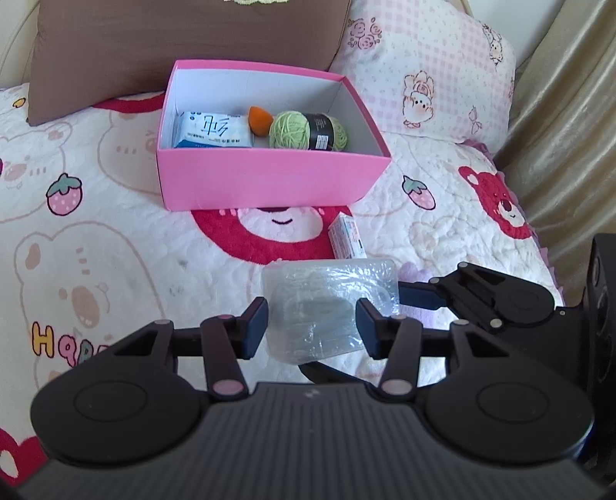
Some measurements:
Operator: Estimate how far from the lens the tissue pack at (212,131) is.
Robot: 15.7 in
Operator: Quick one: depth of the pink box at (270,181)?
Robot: 13.2 in
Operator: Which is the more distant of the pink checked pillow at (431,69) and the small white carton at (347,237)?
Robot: the pink checked pillow
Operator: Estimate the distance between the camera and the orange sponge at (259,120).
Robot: 16.9 in
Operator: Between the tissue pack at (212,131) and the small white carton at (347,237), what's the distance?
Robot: 10.1 in
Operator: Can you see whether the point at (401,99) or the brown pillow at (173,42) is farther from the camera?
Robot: the point at (401,99)
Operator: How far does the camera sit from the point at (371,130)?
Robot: 15.4 in
